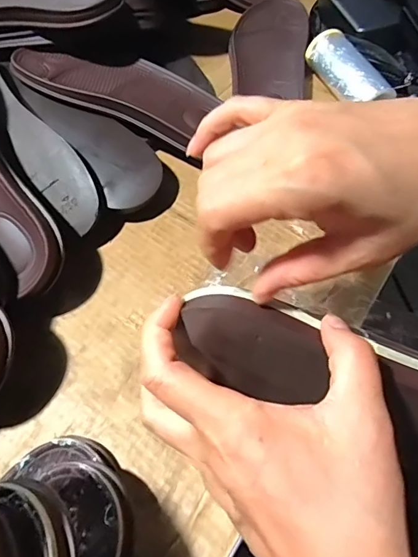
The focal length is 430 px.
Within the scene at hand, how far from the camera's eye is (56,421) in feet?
1.079

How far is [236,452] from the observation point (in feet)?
0.661

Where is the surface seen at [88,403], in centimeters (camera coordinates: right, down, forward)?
(-8.8, 8.4, 33.4)

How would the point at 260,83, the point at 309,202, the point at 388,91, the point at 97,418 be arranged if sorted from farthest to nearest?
the point at 260,83 > the point at 388,91 > the point at 97,418 > the point at 309,202

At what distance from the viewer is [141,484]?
0.313 metres

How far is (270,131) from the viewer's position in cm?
17.7

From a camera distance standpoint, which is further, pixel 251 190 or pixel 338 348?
pixel 338 348

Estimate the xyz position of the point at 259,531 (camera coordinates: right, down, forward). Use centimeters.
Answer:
(2.0, 9.9, 20.5)

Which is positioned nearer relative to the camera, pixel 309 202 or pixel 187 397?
pixel 309 202

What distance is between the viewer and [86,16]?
1.263 feet

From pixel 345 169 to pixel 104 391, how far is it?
9.85 inches

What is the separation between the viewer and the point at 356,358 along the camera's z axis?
0.698 feet

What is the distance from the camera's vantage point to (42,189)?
0.371 metres

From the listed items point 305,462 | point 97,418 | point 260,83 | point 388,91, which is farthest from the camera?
point 260,83

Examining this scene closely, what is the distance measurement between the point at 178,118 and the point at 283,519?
32.4 cm

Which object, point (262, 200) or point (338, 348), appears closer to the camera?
point (262, 200)

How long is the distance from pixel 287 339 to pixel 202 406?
0.055 meters

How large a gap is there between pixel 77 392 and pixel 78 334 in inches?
1.74

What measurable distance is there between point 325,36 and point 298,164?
15.20 inches

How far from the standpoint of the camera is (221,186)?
17.7cm

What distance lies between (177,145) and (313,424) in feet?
0.942

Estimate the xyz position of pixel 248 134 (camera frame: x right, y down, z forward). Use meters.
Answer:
(0.019, -0.068, 0.190)

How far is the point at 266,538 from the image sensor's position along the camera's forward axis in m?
0.202
